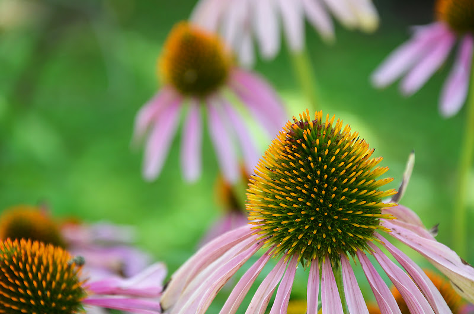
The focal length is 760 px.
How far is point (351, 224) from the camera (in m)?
0.18
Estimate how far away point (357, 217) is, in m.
0.18
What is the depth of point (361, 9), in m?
0.25
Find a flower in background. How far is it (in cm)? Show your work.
Pixel: (210, 94)
Endpoints: (197, 26), (227, 179)
Span in pixels = √((227 − 197)² + (179 − 26)²) = 156 px
Physical span ≈ 6.2 cm
Depth = focal length × physical span ÷ span in pixels = 760 × 6.2 ÷ 156 = 30.2 cm
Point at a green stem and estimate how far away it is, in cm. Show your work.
Pixel: (306, 77)
Endpoints: (297, 51), (315, 111)
Span in pixels = √((315 − 297)² + (111 − 51)²) = 63 px
Physical span ≈ 2.3 cm
Depth = focal length × physical span ÷ span in pixels = 760 × 2.3 ÷ 63 = 27.7 cm
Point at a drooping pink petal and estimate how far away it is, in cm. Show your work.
Pixel: (201, 262)
Endpoints: (161, 298), (247, 224)
Span in pixels = √((247 − 161)² + (298 − 224)²) = 113 px
Physical span ≈ 2.8 cm
Depth = focal length × physical span ÷ span in pixels = 760 × 2.8 ÷ 113 = 18.8 cm
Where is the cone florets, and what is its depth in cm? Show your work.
Pixel: (317, 191)
Endpoints: (307, 264), (322, 112)
Span in pixels = √((322 − 307)² + (264 − 112)²) = 153 px
Physical span ≈ 3.7 cm
Depth = focal length × physical span ÷ span in pixels = 760 × 3.7 ÷ 153 = 18.4 cm
